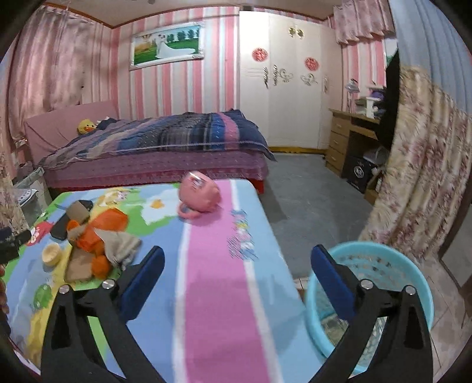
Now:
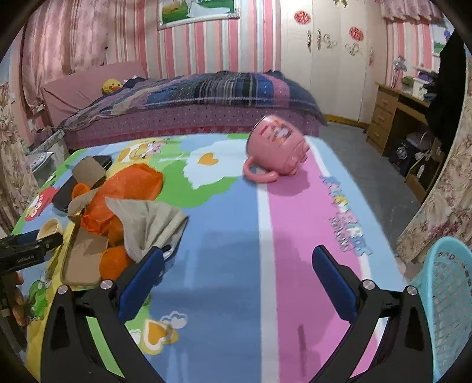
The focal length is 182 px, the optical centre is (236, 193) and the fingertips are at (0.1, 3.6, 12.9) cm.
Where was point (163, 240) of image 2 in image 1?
[127, 252]
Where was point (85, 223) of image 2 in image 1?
[80, 244]
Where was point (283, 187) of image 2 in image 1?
[202, 220]
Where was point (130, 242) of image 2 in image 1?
[108, 253]
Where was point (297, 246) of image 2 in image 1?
[201, 255]
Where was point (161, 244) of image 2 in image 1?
[125, 254]
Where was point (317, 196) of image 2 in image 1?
[224, 225]
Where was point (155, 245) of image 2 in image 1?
[122, 254]
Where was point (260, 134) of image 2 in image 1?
[186, 185]
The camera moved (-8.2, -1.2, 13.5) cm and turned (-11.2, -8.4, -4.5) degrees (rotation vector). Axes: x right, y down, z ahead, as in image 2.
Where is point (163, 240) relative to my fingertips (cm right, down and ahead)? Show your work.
Match in image 1: (127, 252)
Lens distortion: too large to triangulate
Depth by eye ≈ 15.9 cm
Right of the camera ≈ -6.9 cm
Down from the camera ≈ 4.5 cm
From the fingertips = (right, down, depth) - fingertips = (-6.9, 4.5, 15.9) - (0.1, 3.6, 12.9) = (-7.0, 0.9, 3.0) cm
Would the fingertips close on that exact spot? no
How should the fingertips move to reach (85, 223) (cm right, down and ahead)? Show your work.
Match in image 1: (80, 244)
Lens distortion: too large to triangulate
Depth by eye ≈ 15.4 cm
Right of the camera ≈ -17.6 cm
Down from the camera ≈ 3.5 cm
From the fingertips = (right, down, depth) - fingertips = (-17.6, 3.5, 15.4) - (0.1, 3.6, 12.9) = (-17.7, -0.1, 2.5) cm
Would the fingertips close on that exact spot? no
